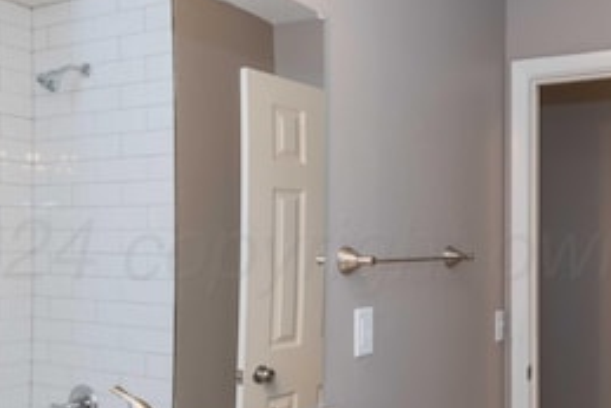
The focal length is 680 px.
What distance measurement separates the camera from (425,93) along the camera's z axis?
1955 millimetres

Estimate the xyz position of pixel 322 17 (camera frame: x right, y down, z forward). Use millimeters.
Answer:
(50, -410, 1573)

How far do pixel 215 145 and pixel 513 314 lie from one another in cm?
148

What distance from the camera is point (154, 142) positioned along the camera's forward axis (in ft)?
3.90

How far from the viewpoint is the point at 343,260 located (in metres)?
1.59

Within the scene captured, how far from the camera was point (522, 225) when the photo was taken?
236 cm

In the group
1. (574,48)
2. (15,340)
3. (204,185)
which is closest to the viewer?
(15,340)

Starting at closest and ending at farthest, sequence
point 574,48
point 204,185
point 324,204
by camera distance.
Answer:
point 204,185 → point 324,204 → point 574,48

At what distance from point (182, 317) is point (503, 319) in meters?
1.46

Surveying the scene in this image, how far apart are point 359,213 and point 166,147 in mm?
596

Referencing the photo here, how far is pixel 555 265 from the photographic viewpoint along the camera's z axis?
3.25m

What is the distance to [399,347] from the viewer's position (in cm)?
180

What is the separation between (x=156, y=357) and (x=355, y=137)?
73 cm

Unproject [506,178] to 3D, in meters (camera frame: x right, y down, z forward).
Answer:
(0.73, -0.10, 2.40)

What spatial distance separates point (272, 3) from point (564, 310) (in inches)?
91.5

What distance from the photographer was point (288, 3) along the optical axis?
58.3 inches

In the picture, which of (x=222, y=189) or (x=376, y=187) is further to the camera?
(x=376, y=187)

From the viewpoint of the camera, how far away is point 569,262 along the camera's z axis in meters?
3.21

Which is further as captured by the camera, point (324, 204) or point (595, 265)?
point (595, 265)

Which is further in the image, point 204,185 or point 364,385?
point 364,385

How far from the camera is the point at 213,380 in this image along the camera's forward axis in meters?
1.27

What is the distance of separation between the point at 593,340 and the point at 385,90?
1.95 metres

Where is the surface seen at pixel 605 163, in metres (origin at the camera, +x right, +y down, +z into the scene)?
(1.41, -0.20, 3.03)
